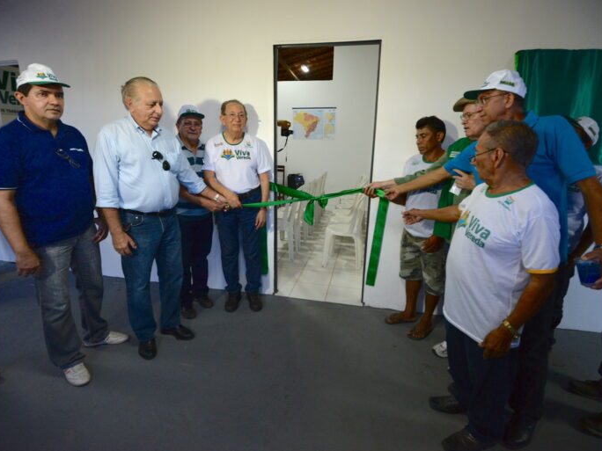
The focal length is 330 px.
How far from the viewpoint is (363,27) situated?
8.66ft

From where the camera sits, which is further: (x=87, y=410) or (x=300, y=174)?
(x=300, y=174)

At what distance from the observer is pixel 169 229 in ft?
7.61

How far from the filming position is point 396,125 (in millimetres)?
2764

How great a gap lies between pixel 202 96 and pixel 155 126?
3.71ft

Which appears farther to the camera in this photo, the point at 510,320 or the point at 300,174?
the point at 300,174

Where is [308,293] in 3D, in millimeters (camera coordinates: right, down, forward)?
(77, 690, 3405)

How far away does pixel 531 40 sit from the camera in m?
2.44

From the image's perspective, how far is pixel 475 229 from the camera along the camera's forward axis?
1.38m

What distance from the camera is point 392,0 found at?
257cm

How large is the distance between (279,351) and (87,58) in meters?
3.30

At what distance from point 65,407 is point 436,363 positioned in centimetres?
235

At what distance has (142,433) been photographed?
69.3 inches

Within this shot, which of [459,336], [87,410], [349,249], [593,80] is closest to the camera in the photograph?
[459,336]

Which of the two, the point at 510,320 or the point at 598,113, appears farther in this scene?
the point at 598,113

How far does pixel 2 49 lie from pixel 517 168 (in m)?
4.78

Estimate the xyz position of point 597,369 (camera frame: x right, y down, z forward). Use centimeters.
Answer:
(205, 100, 232)

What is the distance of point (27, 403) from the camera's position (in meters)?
1.95

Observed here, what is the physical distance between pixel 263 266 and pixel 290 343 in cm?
93

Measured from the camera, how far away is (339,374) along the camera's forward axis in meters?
2.22

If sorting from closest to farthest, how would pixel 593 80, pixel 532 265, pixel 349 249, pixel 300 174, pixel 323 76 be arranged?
1. pixel 532 265
2. pixel 593 80
3. pixel 349 249
4. pixel 300 174
5. pixel 323 76

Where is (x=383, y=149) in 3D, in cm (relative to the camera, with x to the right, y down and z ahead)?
(70, -64, 282)

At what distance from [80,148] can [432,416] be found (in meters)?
2.62
